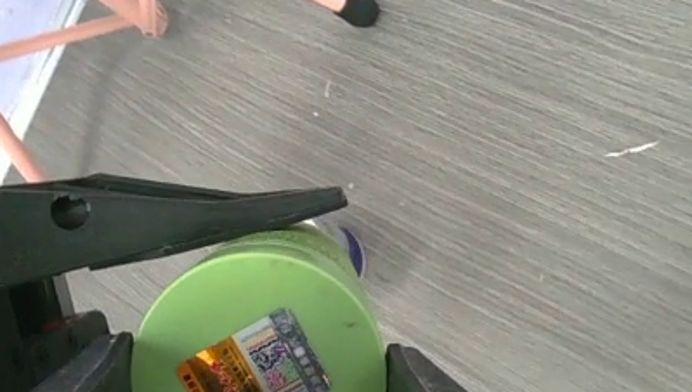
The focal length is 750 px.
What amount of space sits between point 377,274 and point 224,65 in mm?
191

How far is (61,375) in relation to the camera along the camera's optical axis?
0.385 ft

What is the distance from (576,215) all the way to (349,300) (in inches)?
11.99

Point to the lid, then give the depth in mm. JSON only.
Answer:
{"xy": [261, 378], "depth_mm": 136}

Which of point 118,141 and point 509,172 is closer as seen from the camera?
point 509,172

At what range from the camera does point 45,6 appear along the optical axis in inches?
26.35

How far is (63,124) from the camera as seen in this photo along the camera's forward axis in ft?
1.947

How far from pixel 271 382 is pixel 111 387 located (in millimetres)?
29

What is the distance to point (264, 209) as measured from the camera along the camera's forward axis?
190mm

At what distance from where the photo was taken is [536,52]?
443mm

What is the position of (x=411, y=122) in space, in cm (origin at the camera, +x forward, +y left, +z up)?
(46.6, -3.8, 4.3)

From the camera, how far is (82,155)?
1.897ft

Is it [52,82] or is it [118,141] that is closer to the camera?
[118,141]

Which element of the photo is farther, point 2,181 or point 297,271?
point 2,181

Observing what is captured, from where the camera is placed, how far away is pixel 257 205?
0.619 ft

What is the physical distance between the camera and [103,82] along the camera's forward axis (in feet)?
1.911

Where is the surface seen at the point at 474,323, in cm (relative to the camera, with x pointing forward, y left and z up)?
(42.5, -7.1, -7.2)

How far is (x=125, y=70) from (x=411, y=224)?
0.872 feet
